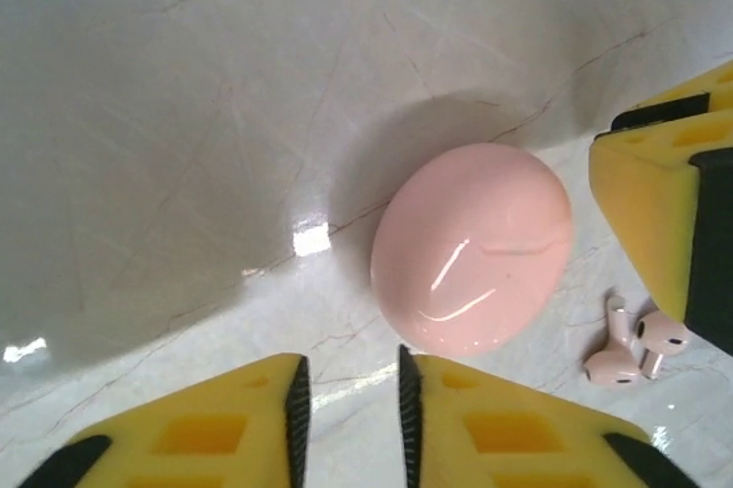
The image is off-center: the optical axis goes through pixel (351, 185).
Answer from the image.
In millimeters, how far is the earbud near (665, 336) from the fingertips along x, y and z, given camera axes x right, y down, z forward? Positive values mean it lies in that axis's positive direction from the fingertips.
(107, 17, 84)
